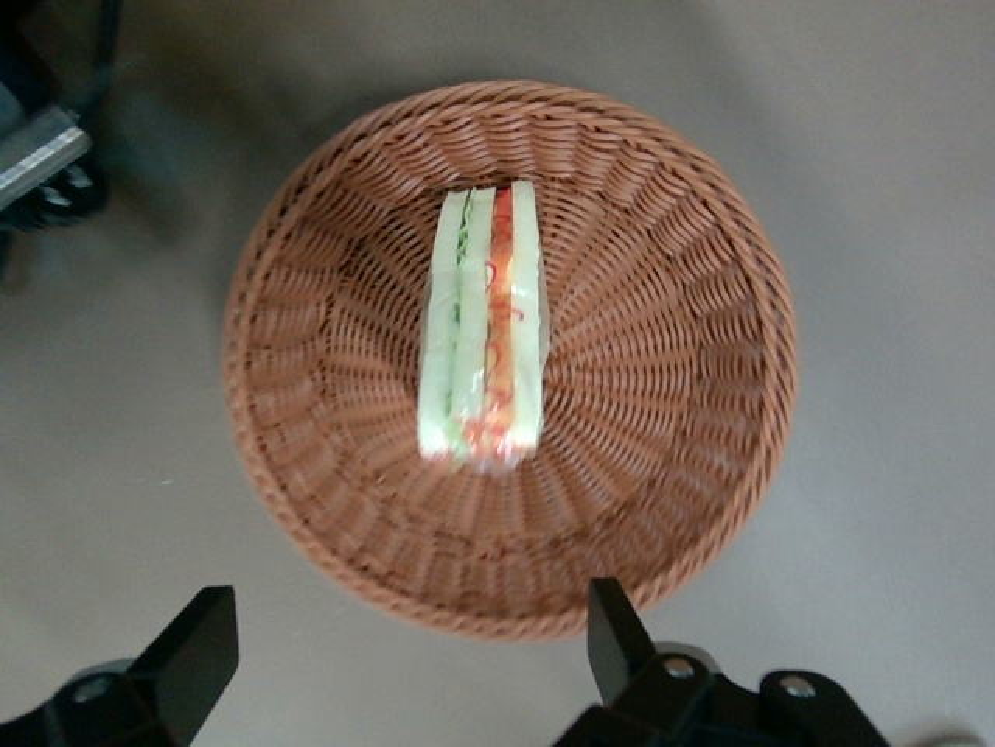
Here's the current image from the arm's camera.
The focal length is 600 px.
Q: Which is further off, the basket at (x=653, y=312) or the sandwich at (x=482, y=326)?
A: The basket
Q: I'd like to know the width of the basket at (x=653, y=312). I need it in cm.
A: 29.3 centimetres
